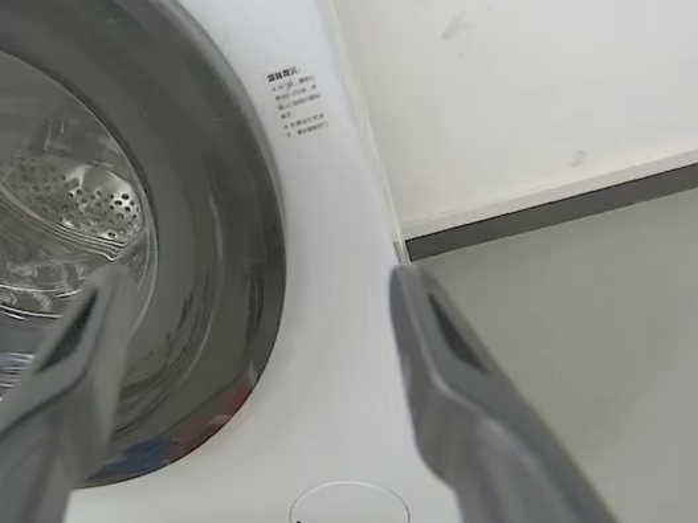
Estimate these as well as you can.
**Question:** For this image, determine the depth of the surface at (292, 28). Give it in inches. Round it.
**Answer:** roughly 16 in

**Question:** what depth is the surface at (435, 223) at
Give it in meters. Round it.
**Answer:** roughly 1.15 m

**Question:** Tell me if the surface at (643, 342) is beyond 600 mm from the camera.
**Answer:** yes

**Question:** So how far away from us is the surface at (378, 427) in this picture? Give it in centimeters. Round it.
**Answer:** roughly 58 cm

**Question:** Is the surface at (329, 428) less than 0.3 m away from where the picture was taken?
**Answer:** no

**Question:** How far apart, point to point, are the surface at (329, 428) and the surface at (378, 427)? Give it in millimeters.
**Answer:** roughly 42 mm

